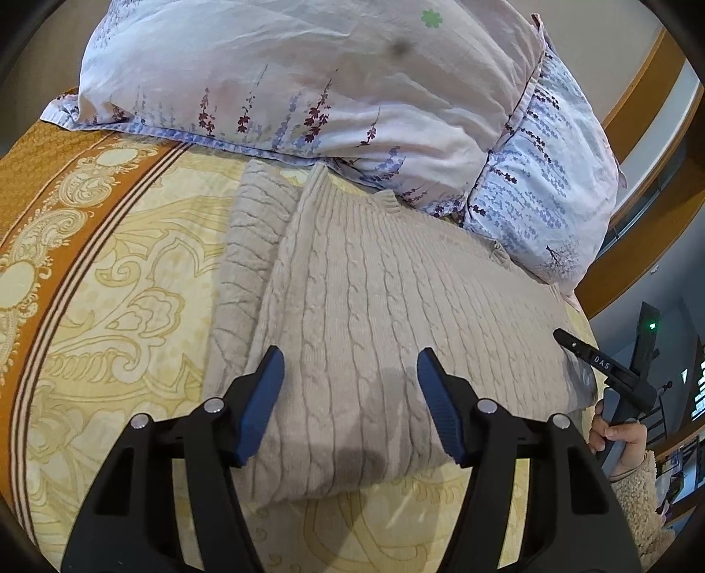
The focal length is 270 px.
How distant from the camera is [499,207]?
318mm

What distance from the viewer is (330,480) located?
0.304ft

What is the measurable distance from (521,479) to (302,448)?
0.626ft

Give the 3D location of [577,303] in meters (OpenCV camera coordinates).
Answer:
(0.599, 0.041, 0.530)

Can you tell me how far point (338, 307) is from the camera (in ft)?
0.503

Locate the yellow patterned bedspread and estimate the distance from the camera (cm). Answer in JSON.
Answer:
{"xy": [132, 287], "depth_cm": 11.4}

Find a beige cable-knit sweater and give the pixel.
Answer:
(375, 287)

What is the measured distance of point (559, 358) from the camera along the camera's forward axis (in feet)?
0.785

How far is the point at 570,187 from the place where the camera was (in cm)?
30.5

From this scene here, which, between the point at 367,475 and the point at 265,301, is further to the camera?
the point at 265,301

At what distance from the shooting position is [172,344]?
0.110m

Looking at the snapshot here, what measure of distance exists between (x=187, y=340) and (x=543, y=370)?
29.0 cm

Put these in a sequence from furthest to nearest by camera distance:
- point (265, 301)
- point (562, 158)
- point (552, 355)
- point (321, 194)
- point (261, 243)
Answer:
point (562, 158) → point (552, 355) → point (321, 194) → point (261, 243) → point (265, 301)

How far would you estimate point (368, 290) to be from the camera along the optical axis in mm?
172

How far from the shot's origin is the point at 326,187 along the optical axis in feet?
0.730

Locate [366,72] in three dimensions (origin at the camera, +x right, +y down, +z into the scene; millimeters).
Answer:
(14, -193, 186)

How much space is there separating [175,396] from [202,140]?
0.785 feet

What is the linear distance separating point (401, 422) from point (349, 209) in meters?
0.173

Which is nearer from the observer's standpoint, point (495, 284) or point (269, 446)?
point (269, 446)
